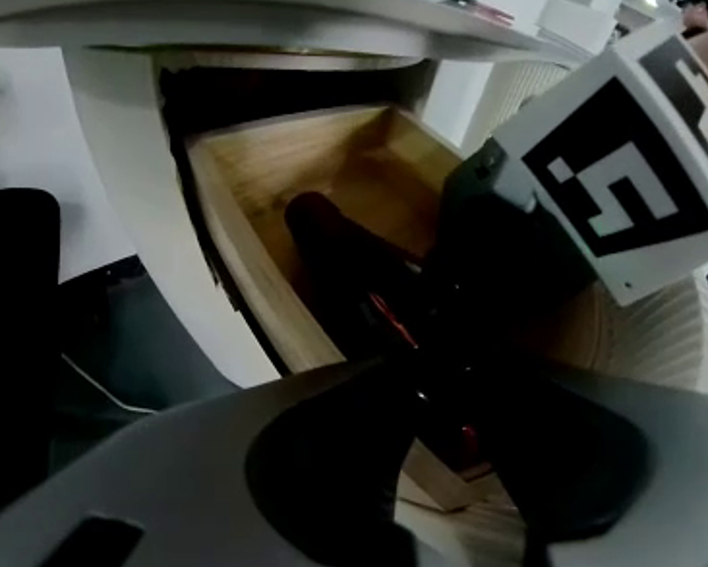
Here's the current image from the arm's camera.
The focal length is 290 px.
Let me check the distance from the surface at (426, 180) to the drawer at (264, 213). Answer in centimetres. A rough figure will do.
18 centimetres
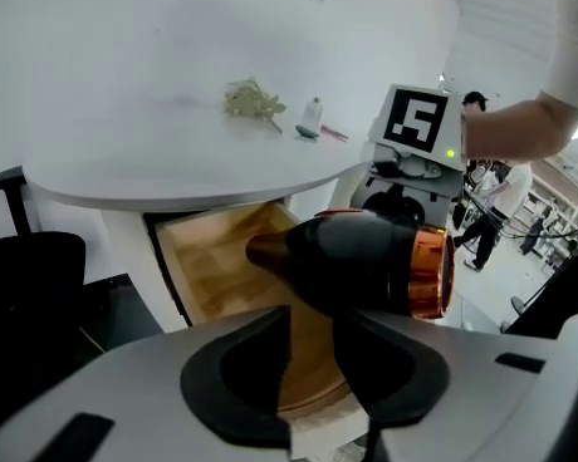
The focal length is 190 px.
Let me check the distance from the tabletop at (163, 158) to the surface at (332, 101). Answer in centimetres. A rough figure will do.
94 centimetres
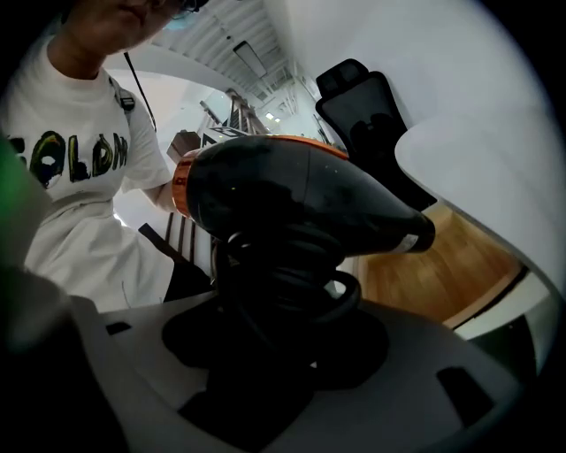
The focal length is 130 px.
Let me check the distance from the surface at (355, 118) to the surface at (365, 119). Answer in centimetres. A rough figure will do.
7 centimetres
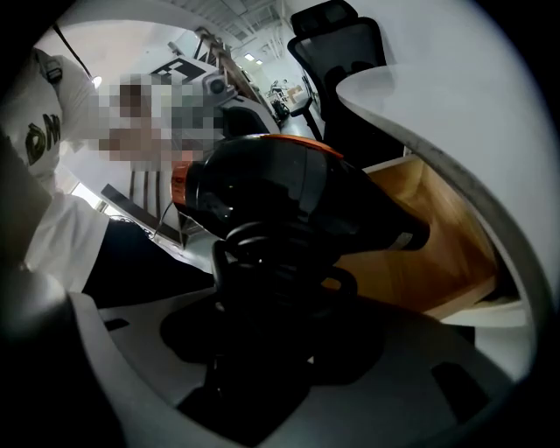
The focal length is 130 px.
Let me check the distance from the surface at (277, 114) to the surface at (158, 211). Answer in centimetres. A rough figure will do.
329 centimetres
